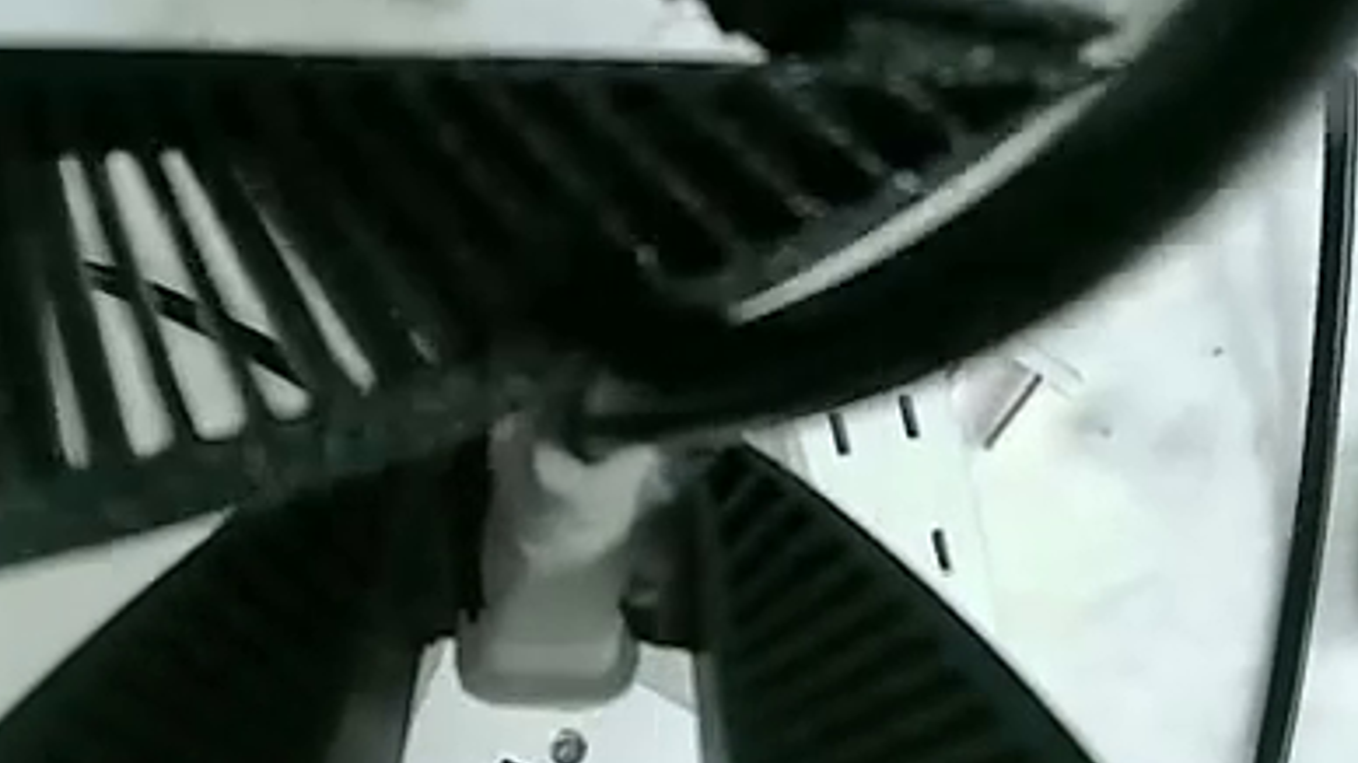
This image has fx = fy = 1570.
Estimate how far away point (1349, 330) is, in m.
0.287
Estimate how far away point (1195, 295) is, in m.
0.285
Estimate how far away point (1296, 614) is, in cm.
27.1
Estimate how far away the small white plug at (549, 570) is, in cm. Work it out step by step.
Real size ≈ 1.2 cm
Opposite edges: (479, 554), (629, 589)
Size in the image = sqrt((629 - 479)^2 + (589 - 554)^2) = 154 px
Distance = focal length * real size / size in the image = 1570 * 1.2 / 154 = 12.2 cm
